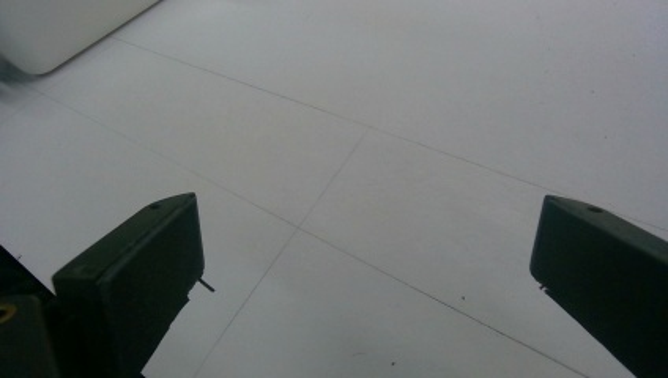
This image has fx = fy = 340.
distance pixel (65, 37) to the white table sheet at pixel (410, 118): 34 centimeters
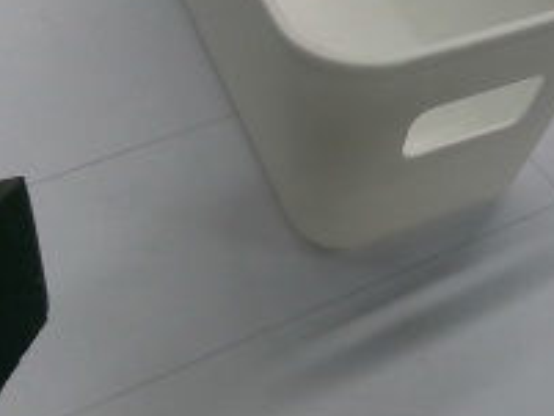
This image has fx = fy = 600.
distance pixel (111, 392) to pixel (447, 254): 12 centimeters
